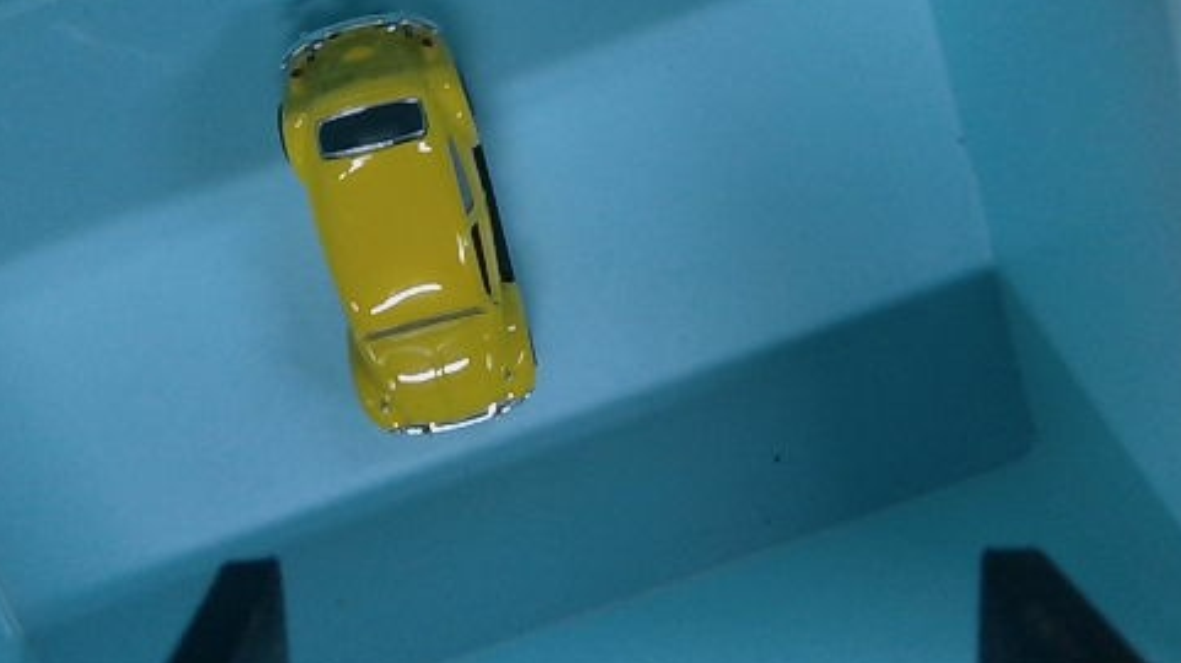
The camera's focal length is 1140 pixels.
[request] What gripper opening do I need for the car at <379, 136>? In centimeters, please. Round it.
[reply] Close to 4 centimeters.
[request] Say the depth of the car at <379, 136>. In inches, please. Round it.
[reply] It's about 10 inches away.
